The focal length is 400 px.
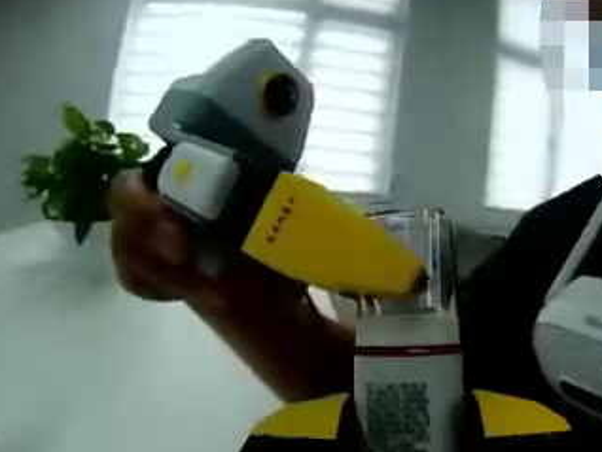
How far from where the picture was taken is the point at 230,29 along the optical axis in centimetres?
222.8

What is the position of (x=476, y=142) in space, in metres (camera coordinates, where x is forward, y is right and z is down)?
(2.329, 1.093, -0.533)

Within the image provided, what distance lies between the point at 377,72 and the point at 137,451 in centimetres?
236.4

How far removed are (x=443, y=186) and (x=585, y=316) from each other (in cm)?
231.4

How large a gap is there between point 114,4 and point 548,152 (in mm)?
3110

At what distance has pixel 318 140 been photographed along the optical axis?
7.677ft

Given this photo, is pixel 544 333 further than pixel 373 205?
No

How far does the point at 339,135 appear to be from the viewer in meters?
2.34

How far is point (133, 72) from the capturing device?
7.294ft

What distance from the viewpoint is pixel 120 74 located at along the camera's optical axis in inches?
85.35

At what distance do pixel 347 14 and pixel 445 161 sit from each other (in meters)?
1.13

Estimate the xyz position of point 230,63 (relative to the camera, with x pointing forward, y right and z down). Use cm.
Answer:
(17.8, -3.7, -7.5)

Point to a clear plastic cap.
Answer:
[438, 269]

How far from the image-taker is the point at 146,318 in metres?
0.67

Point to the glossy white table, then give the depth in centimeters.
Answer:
(139,417), 38.3 centimeters

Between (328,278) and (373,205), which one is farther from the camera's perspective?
(373,205)

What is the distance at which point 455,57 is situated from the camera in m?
2.26

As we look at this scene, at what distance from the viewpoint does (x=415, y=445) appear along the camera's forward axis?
0.09 meters

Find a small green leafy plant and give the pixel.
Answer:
(82, 165)

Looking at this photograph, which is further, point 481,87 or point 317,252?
point 481,87
